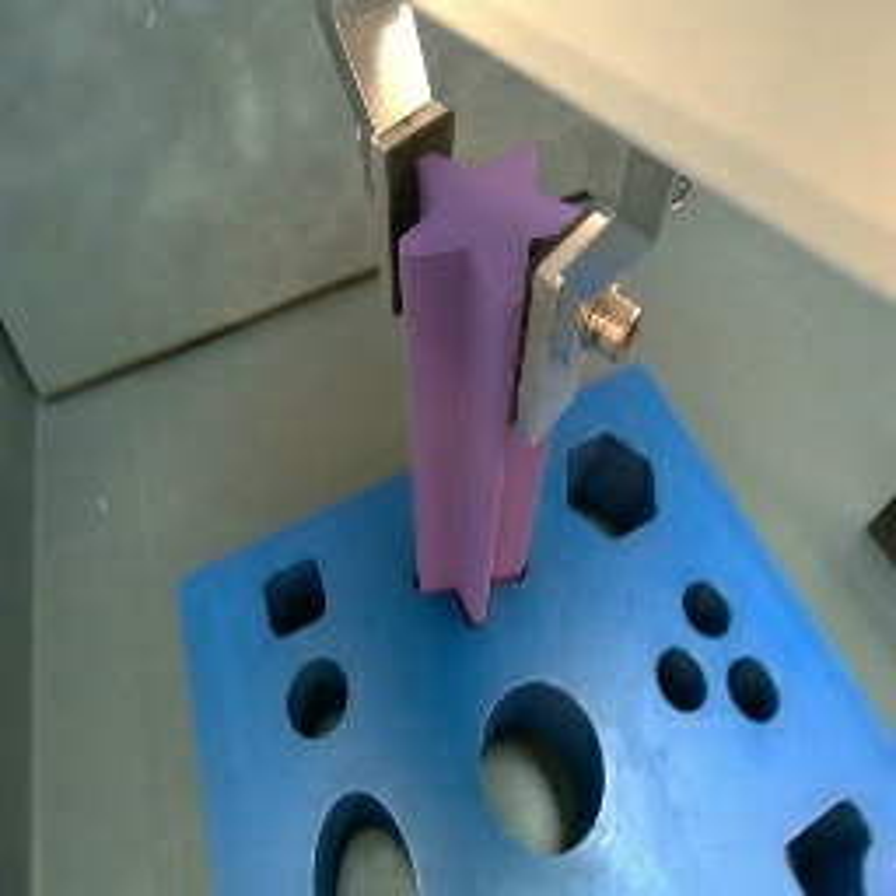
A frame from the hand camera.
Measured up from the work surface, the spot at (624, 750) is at 5.0 centimetres.
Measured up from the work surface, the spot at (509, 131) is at 4.1 centimetres.
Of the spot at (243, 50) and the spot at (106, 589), the spot at (106, 589) is lower.
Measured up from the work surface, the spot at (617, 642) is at 5.0 centimetres.
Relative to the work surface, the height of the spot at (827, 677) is 5.1 centimetres.
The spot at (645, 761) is 5.0 centimetres above the work surface.
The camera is 24.6 centimetres above the work surface.
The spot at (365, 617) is 4.9 centimetres above the work surface.
